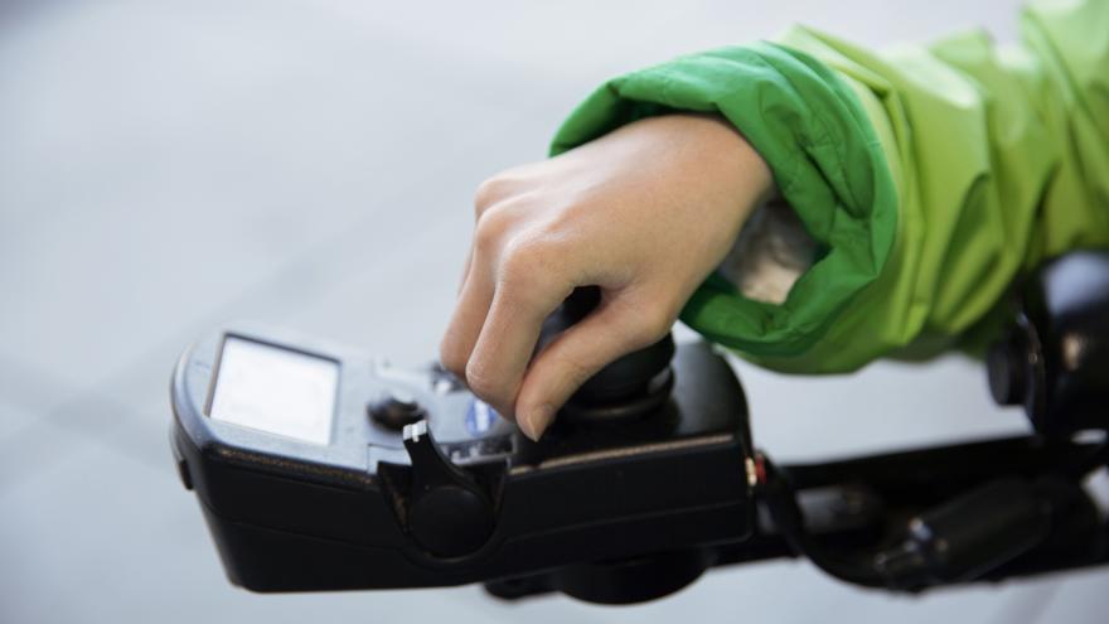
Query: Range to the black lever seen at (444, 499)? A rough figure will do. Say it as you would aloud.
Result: sixty-six centimetres
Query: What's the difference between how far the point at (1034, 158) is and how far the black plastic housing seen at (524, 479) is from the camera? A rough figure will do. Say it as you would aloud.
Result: thirteen centimetres
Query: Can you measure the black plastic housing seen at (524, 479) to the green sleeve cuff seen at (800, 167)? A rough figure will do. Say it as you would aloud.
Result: fourteen centimetres
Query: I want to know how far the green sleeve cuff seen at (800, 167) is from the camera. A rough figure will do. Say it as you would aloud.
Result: seventy centimetres
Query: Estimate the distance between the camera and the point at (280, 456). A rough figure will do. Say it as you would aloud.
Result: sixty-six centimetres
